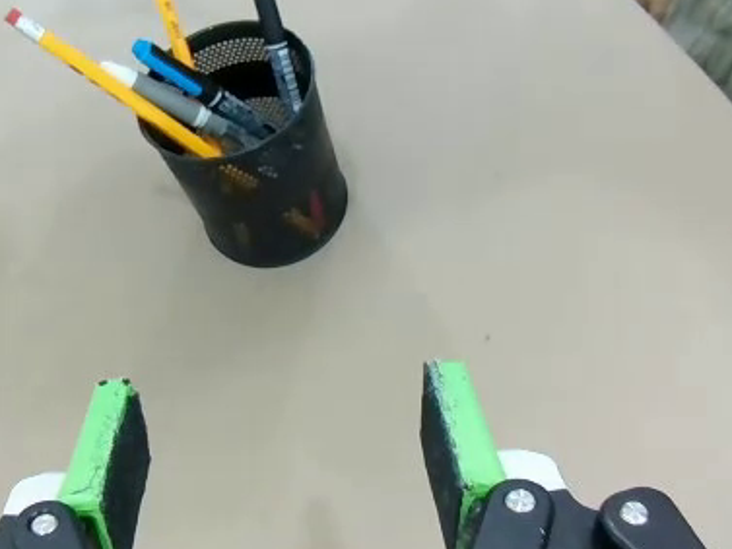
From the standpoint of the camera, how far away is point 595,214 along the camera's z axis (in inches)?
13.97

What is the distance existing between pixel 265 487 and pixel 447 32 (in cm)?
28.9

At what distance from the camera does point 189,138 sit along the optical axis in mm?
299

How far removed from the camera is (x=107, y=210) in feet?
1.286

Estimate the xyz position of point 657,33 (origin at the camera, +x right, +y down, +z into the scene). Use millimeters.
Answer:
(188, -148, 403)

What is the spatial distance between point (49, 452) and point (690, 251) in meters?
0.345

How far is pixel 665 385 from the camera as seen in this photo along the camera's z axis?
1.023ft

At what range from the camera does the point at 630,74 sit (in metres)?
0.392

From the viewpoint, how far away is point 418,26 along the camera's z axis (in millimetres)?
427

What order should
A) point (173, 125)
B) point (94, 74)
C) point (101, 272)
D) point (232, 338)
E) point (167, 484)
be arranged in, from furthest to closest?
point (101, 272) → point (232, 338) → point (167, 484) → point (173, 125) → point (94, 74)

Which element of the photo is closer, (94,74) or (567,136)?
(94,74)

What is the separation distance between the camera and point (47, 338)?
35.9 cm

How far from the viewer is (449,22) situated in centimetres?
42.5

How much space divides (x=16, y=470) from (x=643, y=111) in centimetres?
39.7

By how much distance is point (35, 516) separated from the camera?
0.315 ft

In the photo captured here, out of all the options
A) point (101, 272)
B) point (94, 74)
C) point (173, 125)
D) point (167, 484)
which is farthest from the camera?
point (101, 272)

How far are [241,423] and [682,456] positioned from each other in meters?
0.208

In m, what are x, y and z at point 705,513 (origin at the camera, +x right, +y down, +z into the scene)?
(0.157, 0.108, 0.283)

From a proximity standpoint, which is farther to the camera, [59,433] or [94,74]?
[59,433]

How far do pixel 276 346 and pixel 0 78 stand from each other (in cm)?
31.1

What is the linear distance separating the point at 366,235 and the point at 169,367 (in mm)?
121

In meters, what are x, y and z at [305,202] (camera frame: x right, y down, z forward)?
(-0.028, -0.034, 0.331)

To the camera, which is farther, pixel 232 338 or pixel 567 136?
pixel 567 136
